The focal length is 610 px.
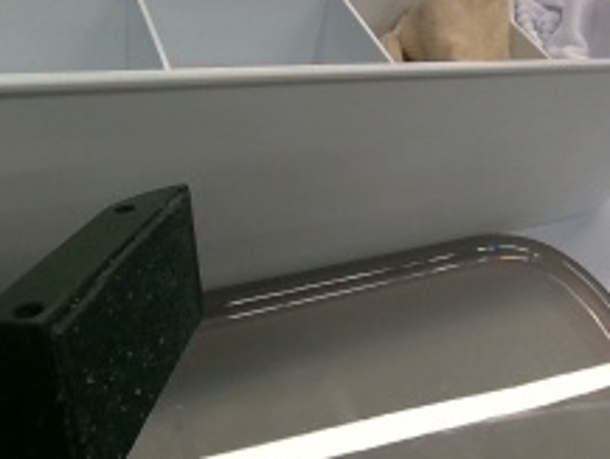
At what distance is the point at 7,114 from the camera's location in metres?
0.106

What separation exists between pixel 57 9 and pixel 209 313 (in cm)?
9.2

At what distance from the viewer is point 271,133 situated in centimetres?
13.0

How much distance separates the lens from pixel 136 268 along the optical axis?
82mm

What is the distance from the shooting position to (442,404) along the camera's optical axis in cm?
16.0

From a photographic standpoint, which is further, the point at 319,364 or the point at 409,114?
the point at 319,364

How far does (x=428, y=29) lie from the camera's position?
0.195 meters

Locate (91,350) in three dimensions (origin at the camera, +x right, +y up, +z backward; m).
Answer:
(-0.023, -0.013, -0.072)

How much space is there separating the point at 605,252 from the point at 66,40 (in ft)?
0.633

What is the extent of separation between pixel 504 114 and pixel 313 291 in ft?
0.237

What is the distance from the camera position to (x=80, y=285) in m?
0.072

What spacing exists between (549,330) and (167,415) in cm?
11.2

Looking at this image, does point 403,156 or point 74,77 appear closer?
point 74,77

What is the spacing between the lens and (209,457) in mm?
143

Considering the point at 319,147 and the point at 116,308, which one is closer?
the point at 116,308

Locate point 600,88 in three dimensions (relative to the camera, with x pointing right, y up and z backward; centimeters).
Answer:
(8.1, 3.9, -15.7)

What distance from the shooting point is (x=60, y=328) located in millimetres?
67
